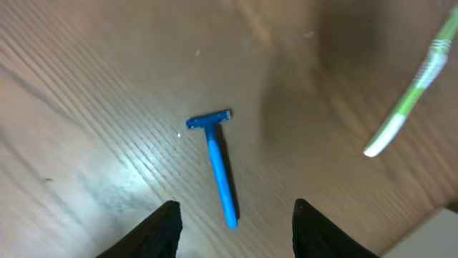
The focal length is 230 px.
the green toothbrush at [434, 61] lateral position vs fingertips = right by 7.9 inches
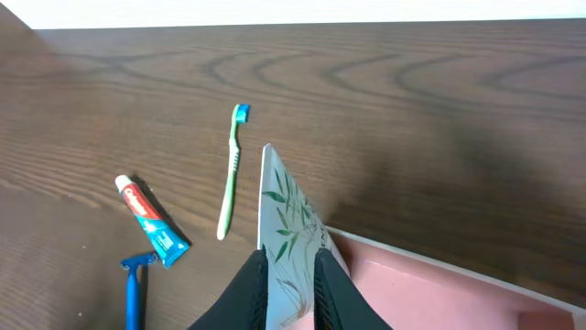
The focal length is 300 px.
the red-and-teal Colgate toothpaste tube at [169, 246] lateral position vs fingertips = left by 5.5 inches
